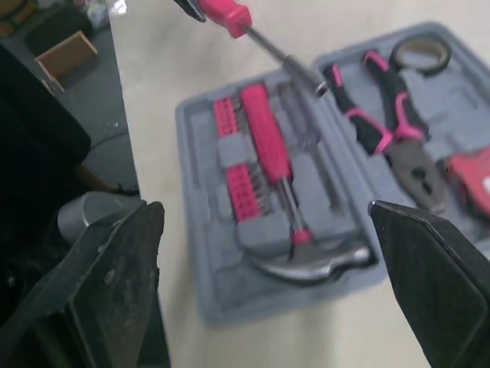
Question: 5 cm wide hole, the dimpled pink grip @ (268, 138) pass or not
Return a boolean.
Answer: True

